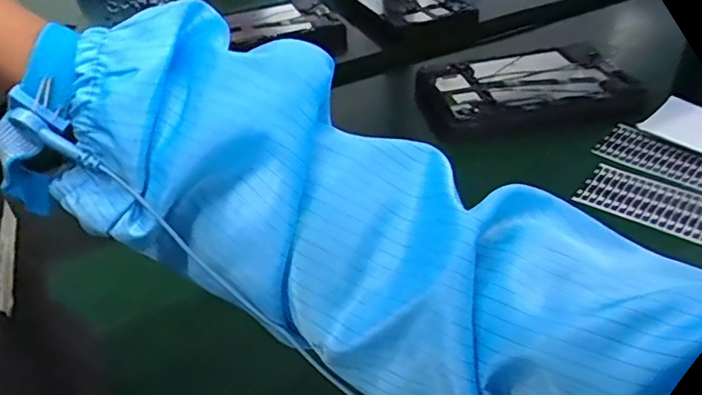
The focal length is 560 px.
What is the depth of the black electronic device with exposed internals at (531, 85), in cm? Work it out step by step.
Endpoints: (421, 112), (636, 78)
Real size ~ 28.1 cm
Size in the image = sqrt((636 - 421)**2 + (112 - 78)**2) = 218 px
Depth = focal length * real size / size in the image = 560 * 28.1 / 218 = 72.2 cm
